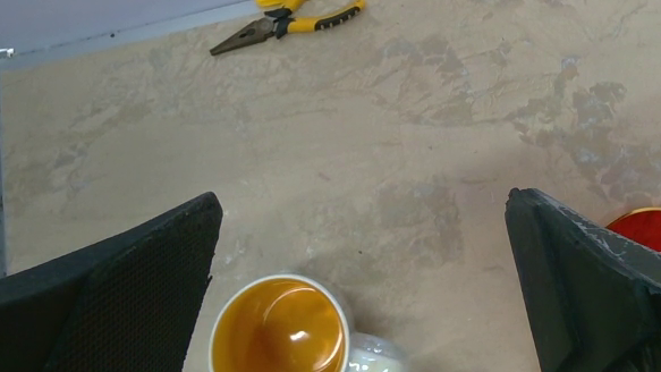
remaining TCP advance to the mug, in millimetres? 53 millimetres
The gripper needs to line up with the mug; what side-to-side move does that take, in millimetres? 85 millimetres to the left
